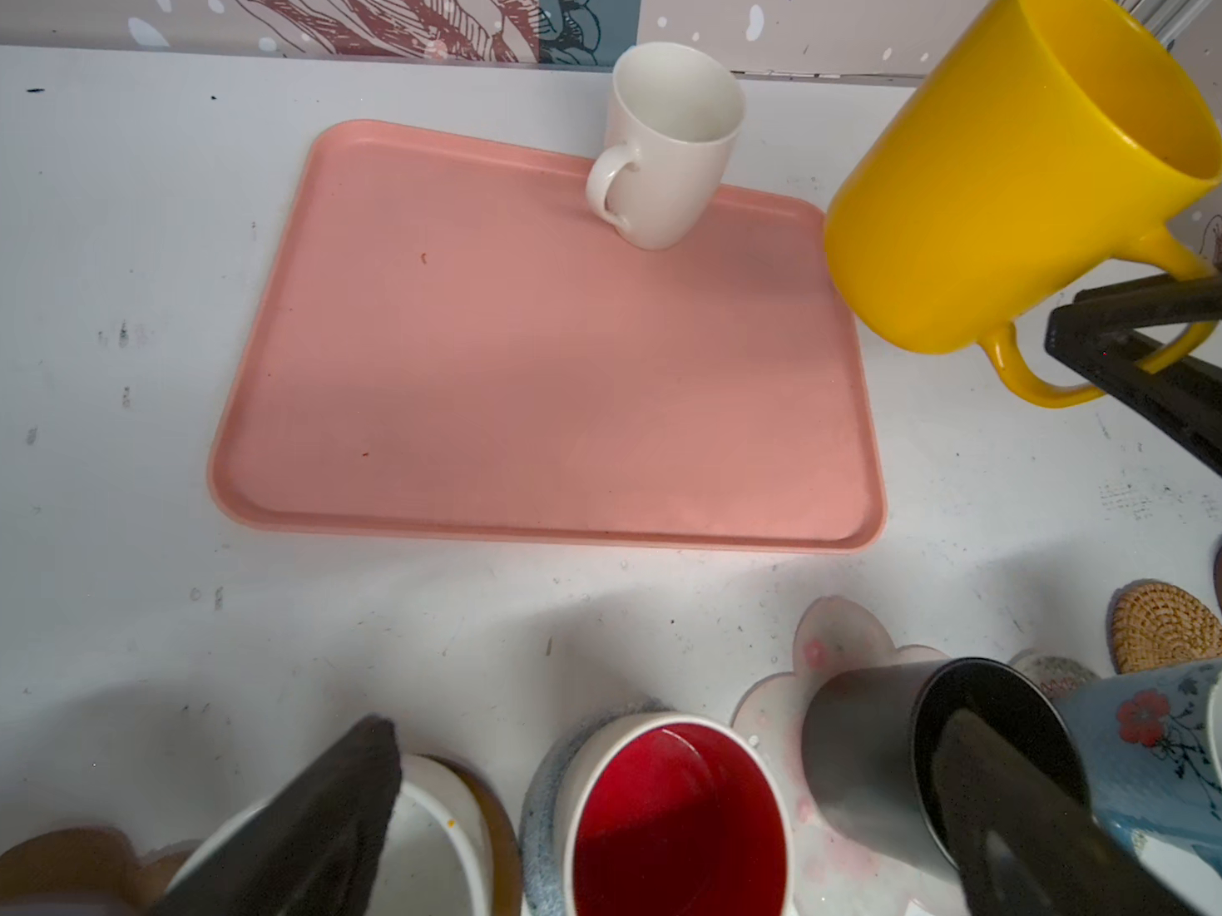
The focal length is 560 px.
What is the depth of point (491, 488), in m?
0.318
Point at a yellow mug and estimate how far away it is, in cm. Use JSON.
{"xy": [1052, 146], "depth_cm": 14.9}
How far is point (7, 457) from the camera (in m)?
0.273
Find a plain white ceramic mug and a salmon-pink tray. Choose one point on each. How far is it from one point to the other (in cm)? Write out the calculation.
Plain white ceramic mug: at (675, 114), depth ≈ 37.4 cm
Salmon-pink tray: at (497, 374), depth ≈ 34.5 cm
Gap across the image ≈ 19.8 cm
Depth gap = 37.4 − 34.5 = 2.9 cm
Straight-line distance = √(gap across the image² + depth gap²) = √(19.8² + 2.9²) = 20.0 cm
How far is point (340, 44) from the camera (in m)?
0.447
